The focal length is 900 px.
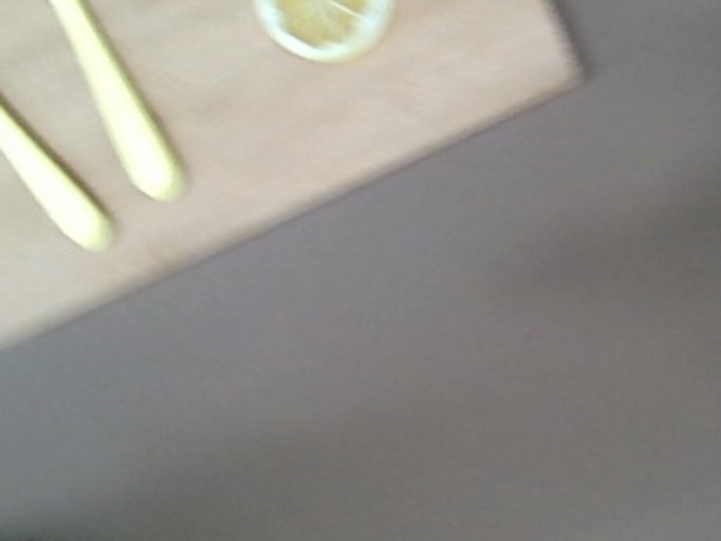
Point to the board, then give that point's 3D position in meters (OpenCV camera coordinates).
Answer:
[176,5], at (-0.083, -0.121, 0.407)

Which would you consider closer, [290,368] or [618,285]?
[618,285]

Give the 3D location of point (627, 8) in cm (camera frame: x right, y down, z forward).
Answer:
(11.6, -11.4, 38.0)

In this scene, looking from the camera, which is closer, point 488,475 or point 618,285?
point 618,285

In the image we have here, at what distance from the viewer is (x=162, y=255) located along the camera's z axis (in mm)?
446

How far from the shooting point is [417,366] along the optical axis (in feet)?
1.47

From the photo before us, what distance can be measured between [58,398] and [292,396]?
0.13m

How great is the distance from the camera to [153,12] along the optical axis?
410 millimetres

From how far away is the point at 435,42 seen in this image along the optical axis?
0.39 m

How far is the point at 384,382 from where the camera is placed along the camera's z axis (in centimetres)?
45.4

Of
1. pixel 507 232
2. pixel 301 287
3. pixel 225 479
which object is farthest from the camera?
pixel 225 479

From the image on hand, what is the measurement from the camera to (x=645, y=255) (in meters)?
0.41

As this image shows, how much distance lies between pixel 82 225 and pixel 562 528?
285 mm

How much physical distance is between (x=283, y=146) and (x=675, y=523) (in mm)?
270

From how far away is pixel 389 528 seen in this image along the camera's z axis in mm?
478

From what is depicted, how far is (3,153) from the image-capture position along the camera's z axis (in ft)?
1.46

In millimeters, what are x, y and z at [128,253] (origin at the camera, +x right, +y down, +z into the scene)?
(-114, -9, 448)

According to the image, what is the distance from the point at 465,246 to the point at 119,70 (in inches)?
7.17
